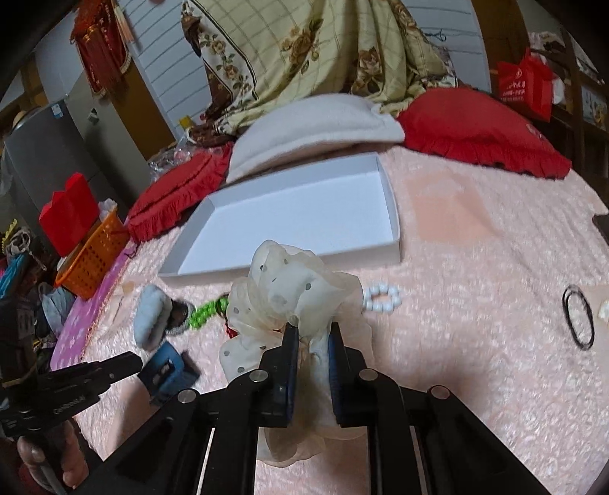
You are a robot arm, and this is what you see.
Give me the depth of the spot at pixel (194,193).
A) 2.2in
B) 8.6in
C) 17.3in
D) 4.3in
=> C)
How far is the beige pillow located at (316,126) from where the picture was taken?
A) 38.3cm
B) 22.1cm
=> A)
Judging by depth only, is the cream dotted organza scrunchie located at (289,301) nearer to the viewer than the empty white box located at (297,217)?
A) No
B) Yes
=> B)
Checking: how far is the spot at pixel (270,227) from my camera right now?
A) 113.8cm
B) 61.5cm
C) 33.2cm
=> C)
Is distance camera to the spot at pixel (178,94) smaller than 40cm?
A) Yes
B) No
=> B)
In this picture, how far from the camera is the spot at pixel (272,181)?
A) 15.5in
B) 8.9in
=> A)
